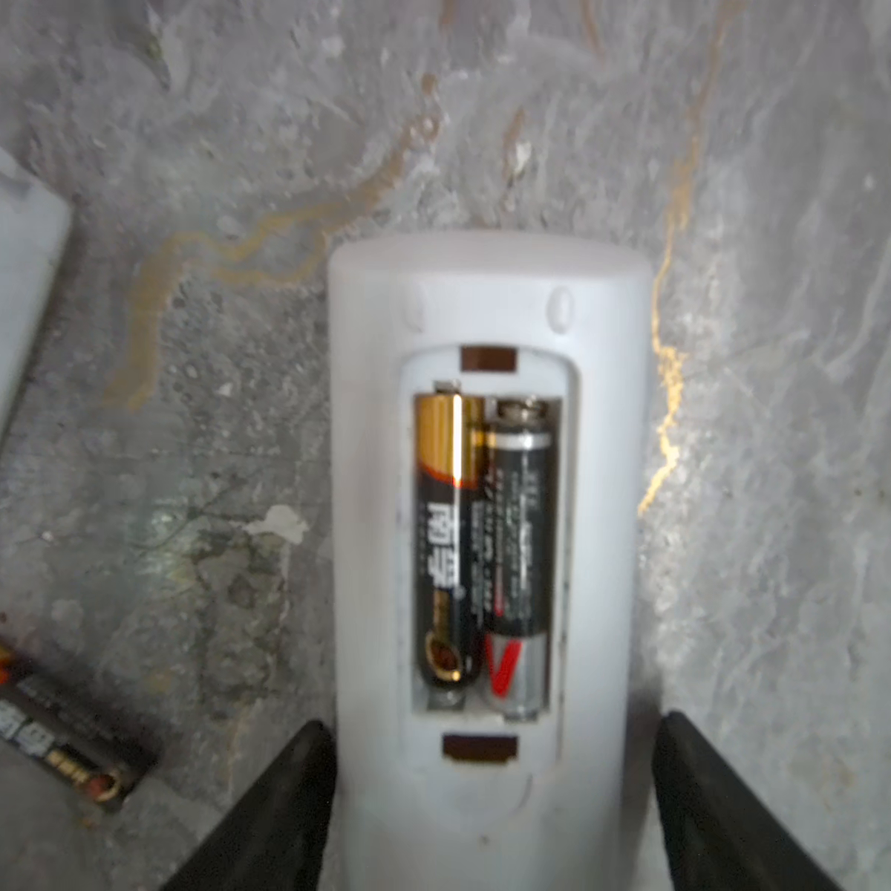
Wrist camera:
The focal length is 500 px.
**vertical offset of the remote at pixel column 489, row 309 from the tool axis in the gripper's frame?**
Up: 0.075 m.

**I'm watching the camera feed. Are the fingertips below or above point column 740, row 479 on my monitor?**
Below.

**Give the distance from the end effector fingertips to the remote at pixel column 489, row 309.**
0.075 m.

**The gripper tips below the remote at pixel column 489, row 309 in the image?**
Yes.

